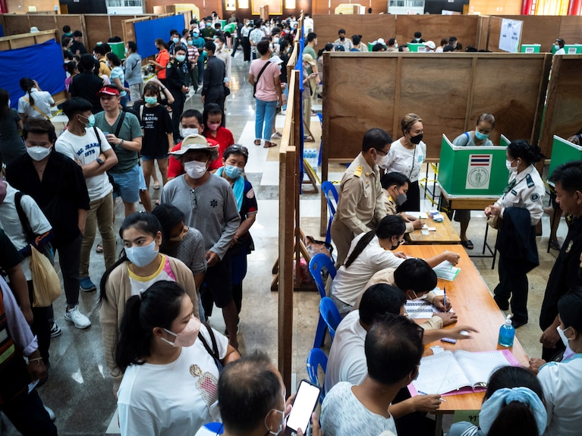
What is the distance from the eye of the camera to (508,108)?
619cm

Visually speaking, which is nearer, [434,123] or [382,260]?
[382,260]

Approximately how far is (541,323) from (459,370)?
1186mm

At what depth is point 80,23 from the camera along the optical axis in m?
16.6

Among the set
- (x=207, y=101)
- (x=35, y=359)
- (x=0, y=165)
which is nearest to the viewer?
(x=35, y=359)

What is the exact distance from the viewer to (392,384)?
1886mm

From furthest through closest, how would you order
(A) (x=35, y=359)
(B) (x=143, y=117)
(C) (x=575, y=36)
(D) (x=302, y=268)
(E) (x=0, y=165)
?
1. (C) (x=575, y=36)
2. (B) (x=143, y=117)
3. (D) (x=302, y=268)
4. (E) (x=0, y=165)
5. (A) (x=35, y=359)

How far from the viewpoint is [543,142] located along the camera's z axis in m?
6.23

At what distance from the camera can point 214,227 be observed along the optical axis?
136 inches

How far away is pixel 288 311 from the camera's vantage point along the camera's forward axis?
7.85 ft

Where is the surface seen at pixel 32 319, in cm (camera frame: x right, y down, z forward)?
(-154, 61, 298)

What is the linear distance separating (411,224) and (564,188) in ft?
4.89

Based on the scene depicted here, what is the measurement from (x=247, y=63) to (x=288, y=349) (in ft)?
61.1

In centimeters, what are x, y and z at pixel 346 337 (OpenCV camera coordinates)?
(29, 63, 259)

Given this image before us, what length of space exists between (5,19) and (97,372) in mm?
16442

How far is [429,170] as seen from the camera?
8059 mm

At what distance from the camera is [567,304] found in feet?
7.36

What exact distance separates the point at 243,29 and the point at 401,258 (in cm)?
1890

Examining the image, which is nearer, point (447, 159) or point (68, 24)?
point (447, 159)

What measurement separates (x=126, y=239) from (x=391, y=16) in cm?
1422

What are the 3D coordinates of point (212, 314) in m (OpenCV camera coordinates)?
(-0.71, 0.88, 4.52)

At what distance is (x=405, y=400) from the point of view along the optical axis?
2415mm

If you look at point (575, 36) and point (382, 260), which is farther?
point (575, 36)
